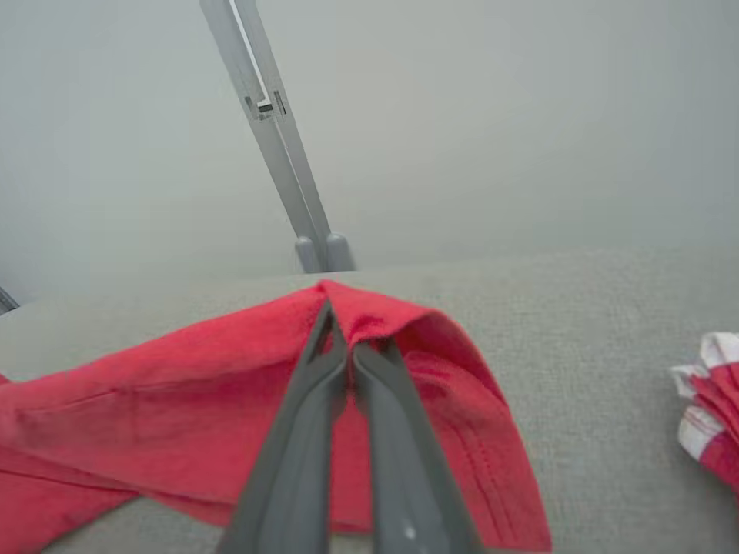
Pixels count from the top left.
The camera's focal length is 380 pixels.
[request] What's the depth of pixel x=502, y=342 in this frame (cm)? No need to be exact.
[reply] roughly 29 centimetres
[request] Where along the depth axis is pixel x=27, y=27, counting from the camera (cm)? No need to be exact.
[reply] roughly 54 centimetres
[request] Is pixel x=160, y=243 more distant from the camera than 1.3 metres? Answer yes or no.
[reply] no
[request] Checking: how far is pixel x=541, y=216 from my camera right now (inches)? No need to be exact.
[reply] roughly 25 inches
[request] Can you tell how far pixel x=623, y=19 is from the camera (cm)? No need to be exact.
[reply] roughly 46 centimetres
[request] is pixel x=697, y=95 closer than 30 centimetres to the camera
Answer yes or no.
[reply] no
